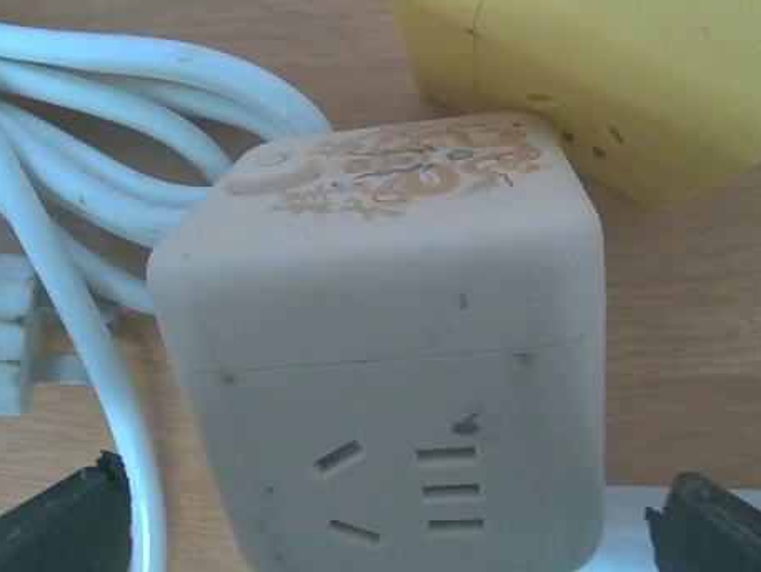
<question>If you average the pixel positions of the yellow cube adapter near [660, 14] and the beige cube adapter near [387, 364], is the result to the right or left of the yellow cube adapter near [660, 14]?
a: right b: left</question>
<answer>b</answer>
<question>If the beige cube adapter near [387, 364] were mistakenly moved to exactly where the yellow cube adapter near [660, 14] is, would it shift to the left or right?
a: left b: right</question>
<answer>b</answer>
